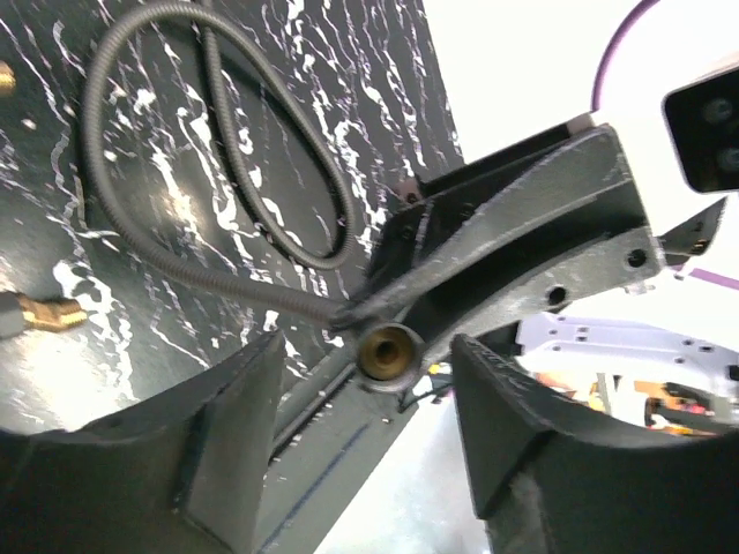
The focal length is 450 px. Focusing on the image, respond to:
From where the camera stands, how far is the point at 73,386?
11.97 inches

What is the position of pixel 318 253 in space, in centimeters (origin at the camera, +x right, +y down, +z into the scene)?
(-5.6, -3.0, 47.8)

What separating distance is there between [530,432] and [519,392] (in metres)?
0.021

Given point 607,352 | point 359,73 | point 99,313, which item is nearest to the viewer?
point 99,313

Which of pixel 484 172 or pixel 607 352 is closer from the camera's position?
pixel 484 172

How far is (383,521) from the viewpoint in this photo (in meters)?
0.555

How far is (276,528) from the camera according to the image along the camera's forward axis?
0.429 meters

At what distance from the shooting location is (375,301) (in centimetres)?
15.6

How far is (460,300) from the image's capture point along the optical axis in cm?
17.4

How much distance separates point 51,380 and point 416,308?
26.3cm

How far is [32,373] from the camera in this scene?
28.7cm

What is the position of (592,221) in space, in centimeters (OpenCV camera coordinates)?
(8.6, -2.3, 17.4)

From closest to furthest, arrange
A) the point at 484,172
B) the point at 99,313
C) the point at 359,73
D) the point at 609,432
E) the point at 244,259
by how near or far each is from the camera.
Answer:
the point at 609,432
the point at 484,172
the point at 99,313
the point at 244,259
the point at 359,73

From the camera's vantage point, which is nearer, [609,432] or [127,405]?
[609,432]

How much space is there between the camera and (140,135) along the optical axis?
1.113ft

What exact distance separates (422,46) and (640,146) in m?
0.537

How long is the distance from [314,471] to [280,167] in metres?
0.312

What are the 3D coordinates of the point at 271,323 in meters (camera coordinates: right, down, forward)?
(-0.095, 0.041, 0.431)

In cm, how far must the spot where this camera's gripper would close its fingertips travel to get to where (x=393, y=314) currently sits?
1.5

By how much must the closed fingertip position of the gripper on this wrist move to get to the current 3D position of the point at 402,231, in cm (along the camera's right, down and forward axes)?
(1.6, -4.2, 5.7)

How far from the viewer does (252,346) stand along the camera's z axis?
0.121 metres

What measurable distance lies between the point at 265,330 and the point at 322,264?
92 mm

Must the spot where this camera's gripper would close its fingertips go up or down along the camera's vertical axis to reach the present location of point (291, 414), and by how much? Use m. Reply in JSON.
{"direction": "down", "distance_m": 0.116}

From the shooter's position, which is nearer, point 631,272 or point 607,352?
point 631,272

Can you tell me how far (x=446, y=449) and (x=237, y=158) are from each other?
1.649 feet

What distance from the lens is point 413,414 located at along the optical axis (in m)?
0.600

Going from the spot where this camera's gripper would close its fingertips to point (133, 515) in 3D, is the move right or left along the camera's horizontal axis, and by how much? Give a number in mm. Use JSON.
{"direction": "left", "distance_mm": 30}
